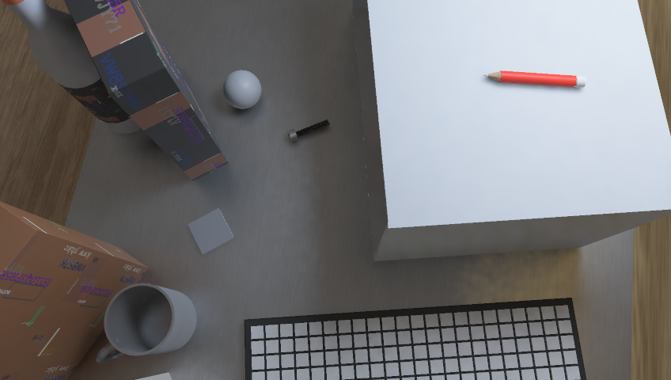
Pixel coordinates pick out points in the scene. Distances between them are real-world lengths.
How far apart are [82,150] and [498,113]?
1382 millimetres

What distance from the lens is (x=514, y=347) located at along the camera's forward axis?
2.240 ft

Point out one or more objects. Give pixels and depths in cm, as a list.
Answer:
- box (146, 81): 49.9 cm
- bolt (306, 130): 76.8 cm
- ball (242, 89): 74.3 cm
- marker (538, 78): 52.8 cm

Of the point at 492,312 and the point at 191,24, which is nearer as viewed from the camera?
the point at 492,312

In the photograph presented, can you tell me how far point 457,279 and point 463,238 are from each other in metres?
0.151

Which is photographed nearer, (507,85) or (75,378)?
(507,85)

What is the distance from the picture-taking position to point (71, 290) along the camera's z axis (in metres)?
0.576

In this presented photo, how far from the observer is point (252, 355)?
68.6 cm

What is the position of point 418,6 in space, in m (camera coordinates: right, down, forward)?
(0.088, -0.194, 0.563)

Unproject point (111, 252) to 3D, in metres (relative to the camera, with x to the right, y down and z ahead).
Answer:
(-0.266, 0.075, 0.631)

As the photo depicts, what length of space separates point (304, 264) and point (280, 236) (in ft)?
0.171

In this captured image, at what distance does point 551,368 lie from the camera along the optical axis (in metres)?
0.675

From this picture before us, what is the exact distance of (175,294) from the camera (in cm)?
66.7

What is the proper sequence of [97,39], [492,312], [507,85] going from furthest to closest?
[492,312] > [507,85] > [97,39]

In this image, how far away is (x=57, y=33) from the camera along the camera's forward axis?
0.570 metres

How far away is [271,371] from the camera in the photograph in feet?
2.225

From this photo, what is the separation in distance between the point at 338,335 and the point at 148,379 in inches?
9.26

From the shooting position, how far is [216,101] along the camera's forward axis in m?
0.795
